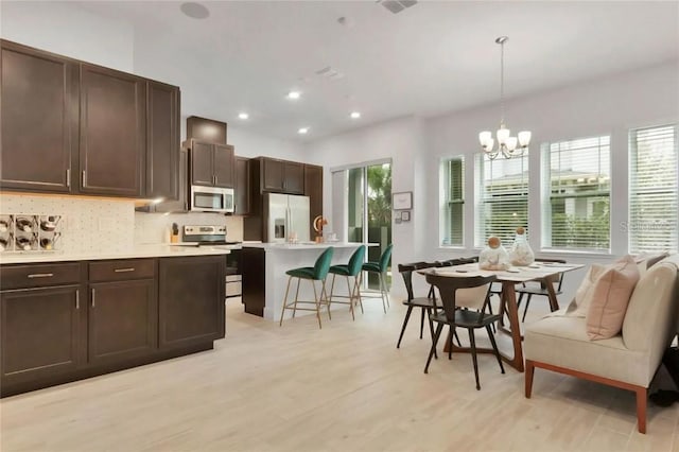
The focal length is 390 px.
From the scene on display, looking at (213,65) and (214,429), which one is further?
(213,65)

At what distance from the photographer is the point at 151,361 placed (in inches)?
124

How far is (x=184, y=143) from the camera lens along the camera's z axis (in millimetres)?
6070

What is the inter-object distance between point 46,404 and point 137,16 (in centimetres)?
314

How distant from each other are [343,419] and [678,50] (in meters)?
4.94

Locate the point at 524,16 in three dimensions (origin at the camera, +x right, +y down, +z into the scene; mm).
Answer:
(1626, -1841, 3391)

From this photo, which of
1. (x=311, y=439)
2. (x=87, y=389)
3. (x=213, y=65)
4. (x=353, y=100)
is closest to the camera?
(x=311, y=439)

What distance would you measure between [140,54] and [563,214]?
217 inches

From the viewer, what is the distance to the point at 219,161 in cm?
623

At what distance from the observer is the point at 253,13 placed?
3357 mm

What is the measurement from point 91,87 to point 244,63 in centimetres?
175

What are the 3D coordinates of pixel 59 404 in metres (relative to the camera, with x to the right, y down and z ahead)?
(-1.75, 1.12, 2.42)

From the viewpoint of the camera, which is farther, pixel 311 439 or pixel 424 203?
pixel 424 203

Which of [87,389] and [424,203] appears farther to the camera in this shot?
[424,203]

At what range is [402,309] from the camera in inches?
211

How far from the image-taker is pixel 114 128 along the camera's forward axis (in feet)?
10.3

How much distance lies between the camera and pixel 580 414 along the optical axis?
2275mm

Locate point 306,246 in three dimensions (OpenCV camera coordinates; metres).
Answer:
(-0.41, 0.25, 4.69)

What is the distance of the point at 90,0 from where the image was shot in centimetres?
319

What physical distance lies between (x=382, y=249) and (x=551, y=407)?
4.80 m

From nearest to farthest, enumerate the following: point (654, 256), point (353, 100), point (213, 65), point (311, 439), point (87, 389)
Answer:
1. point (311, 439)
2. point (87, 389)
3. point (654, 256)
4. point (213, 65)
5. point (353, 100)

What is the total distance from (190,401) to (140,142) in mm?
2127

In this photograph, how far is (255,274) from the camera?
493 centimetres
